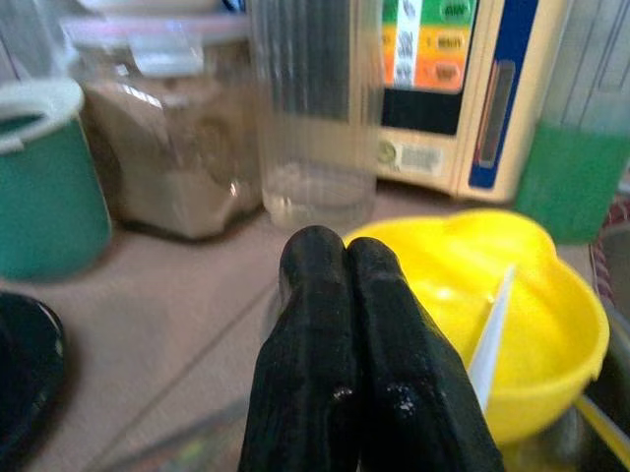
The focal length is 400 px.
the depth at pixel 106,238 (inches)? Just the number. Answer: 10.6
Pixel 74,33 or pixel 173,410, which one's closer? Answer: pixel 173,410
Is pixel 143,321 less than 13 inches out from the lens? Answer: yes
